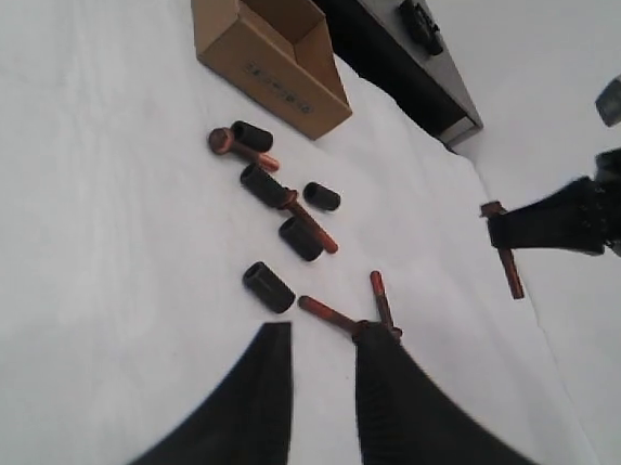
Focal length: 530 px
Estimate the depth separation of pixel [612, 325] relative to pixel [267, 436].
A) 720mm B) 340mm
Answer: A) 720mm
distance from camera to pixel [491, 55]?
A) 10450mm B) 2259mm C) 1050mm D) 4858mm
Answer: C) 1050mm
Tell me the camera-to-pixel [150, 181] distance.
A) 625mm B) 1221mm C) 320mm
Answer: C) 320mm
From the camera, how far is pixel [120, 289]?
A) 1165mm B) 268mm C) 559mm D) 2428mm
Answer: B) 268mm
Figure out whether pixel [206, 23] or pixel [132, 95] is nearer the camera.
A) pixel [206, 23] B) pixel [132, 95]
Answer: B) pixel [132, 95]
